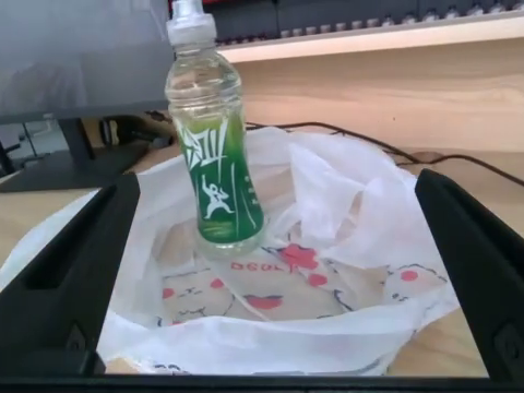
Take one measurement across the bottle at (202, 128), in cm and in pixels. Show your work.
Physical span ≈ 5.8 cm
Edge pixels: (178, 134), (242, 120)
Span in the image = sqrt((242 - 178)^2 + (134 - 120)^2) = 66 px
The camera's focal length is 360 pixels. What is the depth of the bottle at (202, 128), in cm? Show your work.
Distance from the camera = focal length * physical span / span in the image = 360 * 5.8 / 66 = 31.6 cm
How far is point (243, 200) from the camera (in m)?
0.342
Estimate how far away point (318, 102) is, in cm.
58.0
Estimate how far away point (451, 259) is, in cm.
9.8
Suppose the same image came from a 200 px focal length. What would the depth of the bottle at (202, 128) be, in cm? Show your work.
Distance from the camera = focal length * physical span / span in the image = 200 * 5.8 / 66 = 17.6 cm
